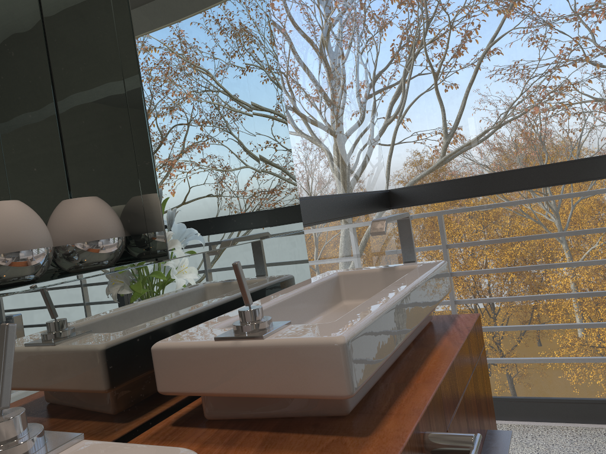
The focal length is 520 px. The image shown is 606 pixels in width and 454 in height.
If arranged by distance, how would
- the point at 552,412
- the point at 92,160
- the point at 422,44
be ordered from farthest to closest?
the point at 422,44, the point at 552,412, the point at 92,160

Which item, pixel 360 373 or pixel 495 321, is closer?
pixel 360 373

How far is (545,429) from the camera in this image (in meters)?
2.16

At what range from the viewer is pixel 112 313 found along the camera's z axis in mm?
878

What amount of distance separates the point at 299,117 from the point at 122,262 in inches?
113

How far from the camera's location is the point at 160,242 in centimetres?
100

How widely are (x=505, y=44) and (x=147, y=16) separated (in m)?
3.86

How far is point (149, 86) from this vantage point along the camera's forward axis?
1.00 metres

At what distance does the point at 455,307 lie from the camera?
21.7 feet

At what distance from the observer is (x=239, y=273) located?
0.81 meters

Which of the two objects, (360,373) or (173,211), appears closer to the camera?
(360,373)

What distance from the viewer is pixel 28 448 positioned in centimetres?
45

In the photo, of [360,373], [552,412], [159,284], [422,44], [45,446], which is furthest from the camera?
[422,44]

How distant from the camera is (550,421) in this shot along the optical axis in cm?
222

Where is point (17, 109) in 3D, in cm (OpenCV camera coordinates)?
(-55, -22, 101)

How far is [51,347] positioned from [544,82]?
4133 millimetres

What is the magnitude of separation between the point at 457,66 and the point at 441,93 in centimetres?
27

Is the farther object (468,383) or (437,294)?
(437,294)

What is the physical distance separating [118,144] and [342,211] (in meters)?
1.02

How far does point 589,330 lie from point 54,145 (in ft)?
111

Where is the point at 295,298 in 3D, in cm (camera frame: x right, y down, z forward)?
(-2, 18, 121)

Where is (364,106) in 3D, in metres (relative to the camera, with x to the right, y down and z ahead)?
(1.66, -3.13, 14.25)

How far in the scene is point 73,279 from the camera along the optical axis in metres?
0.83
